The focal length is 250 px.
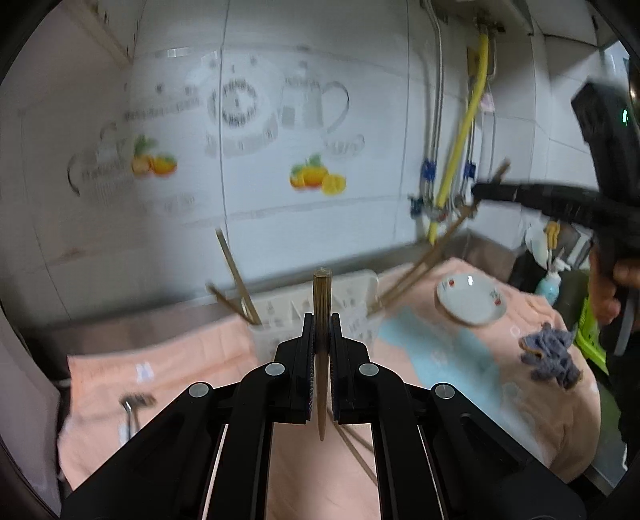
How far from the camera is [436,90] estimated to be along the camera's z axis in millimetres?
341

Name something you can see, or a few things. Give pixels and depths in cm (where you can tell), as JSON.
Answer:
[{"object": "metal utensil", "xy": [134, 404], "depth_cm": 22.8}, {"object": "white saucer", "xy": [472, 298], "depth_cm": 51.5}, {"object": "wooden chopstick", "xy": [321, 304], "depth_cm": 11.5}, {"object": "pink cloth", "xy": [160, 376], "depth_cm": 29.7}, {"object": "grey rag", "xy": [550, 354]}, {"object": "white perforated utensil basket", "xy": [352, 296], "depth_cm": 37.6}]

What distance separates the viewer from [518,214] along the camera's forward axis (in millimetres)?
490

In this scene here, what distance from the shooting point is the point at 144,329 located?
0.299 m

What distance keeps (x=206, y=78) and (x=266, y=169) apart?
15.9 cm

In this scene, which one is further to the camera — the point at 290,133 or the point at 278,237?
the point at 278,237

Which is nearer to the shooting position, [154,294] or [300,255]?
[154,294]

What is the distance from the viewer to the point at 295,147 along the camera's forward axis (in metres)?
0.328

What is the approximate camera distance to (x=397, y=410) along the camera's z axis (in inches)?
2.29

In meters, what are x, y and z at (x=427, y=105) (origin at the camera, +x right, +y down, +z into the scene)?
(0.212, -0.310, 0.394)

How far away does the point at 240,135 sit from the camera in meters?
0.283

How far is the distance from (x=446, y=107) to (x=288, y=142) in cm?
37.1

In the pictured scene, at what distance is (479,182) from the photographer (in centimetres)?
16.2

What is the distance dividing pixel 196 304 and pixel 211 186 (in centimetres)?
17.3

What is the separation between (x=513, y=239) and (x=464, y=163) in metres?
0.257

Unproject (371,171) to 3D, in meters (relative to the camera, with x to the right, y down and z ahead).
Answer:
(0.086, -0.153, 0.408)

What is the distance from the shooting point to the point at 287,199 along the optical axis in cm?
36.0

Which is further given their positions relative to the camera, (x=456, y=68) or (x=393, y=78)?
(x=456, y=68)
